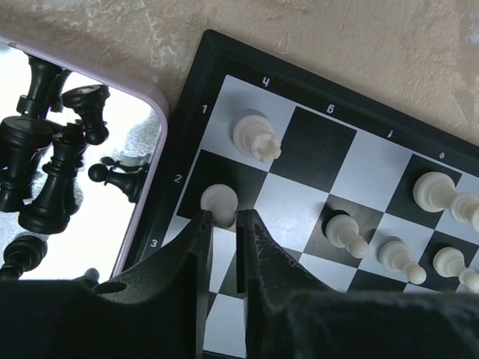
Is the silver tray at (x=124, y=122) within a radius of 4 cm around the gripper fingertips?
No
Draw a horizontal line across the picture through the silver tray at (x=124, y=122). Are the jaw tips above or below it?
Below
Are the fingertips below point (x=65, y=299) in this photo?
No
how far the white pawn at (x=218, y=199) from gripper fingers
0.014 m
